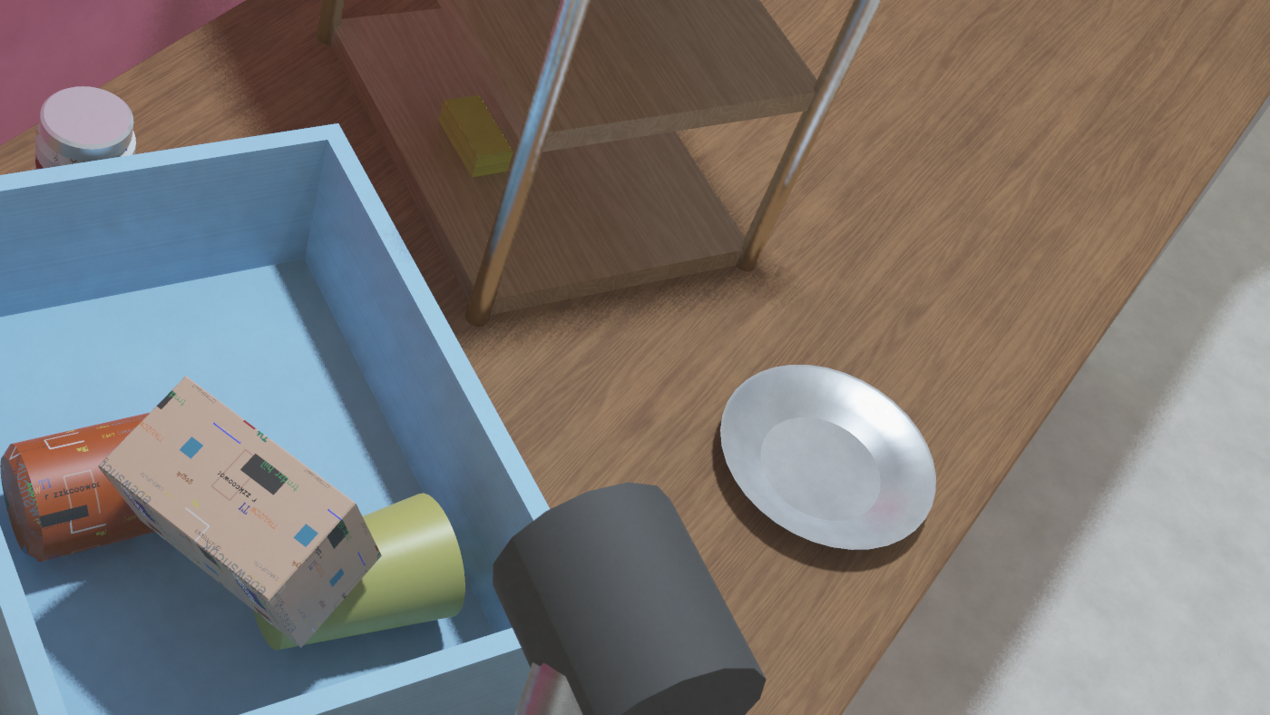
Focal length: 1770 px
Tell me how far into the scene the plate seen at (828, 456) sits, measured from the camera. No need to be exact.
roughly 126 cm
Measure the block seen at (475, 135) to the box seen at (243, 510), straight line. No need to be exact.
roughly 47 cm
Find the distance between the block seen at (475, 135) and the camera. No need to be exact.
roughly 132 cm
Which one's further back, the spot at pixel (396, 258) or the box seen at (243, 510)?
the spot at pixel (396, 258)
